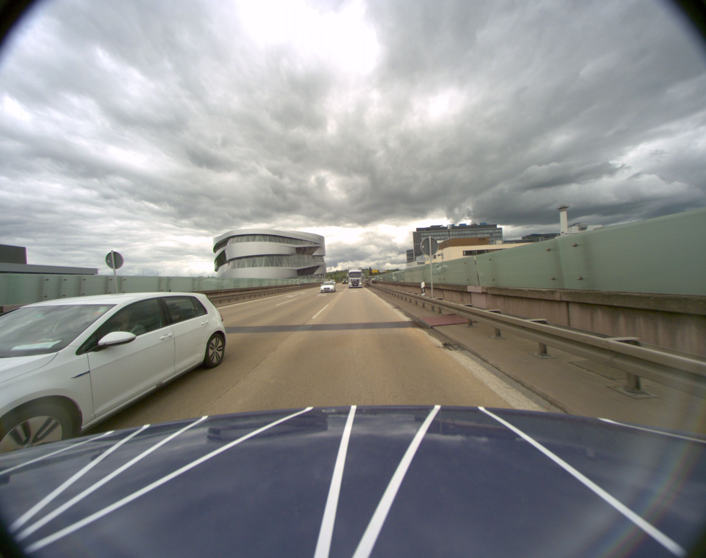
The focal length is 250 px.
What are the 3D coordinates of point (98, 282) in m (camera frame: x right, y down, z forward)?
(-11.09, 0.05, 10.73)

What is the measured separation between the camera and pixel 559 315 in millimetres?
4880

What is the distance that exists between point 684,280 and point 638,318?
66 centimetres

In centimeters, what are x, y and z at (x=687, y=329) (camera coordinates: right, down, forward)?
(402, 58, 299)

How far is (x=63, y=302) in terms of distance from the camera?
9498 millimetres

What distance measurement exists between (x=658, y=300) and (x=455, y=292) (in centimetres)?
676

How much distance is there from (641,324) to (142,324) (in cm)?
678

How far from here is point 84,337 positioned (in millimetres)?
3431

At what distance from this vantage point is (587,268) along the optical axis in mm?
4271

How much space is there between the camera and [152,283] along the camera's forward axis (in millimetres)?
13484

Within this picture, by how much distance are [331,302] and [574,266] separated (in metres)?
14.8

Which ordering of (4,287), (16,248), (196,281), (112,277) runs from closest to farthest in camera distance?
(4,287), (112,277), (196,281), (16,248)

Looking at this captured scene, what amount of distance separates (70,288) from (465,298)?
15.2 m

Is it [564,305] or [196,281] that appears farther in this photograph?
[196,281]

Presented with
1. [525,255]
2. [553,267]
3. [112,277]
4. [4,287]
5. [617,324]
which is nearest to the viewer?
[617,324]

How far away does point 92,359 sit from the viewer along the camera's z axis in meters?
2.57

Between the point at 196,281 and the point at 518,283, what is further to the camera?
the point at 196,281

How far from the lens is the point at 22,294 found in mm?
8233

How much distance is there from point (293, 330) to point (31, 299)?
9.10 metres

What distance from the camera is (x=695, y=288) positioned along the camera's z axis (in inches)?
114

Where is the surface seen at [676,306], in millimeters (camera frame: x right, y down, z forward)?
(4035, 314, 3103)

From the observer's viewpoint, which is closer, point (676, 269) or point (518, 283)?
point (676, 269)

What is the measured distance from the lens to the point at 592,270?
4.22 m
